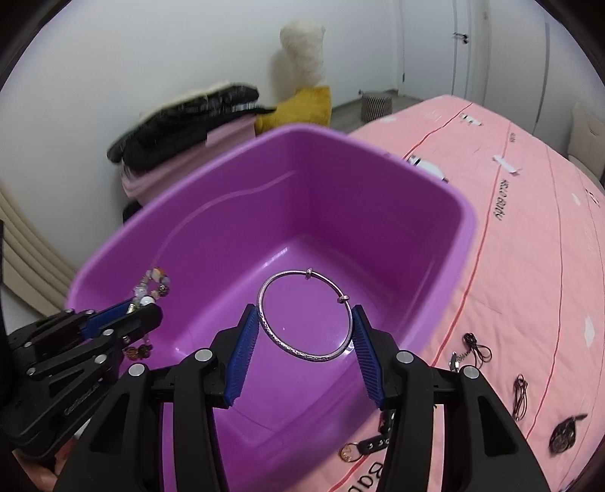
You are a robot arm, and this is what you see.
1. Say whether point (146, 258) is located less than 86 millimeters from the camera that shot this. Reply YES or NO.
NO.
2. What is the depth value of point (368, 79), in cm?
186.3 centimeters.
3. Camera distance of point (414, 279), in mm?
250 millimeters.
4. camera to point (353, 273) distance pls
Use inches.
13.6 inches.
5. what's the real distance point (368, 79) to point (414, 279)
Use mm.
2575 millimeters.
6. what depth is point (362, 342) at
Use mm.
96 millimeters.
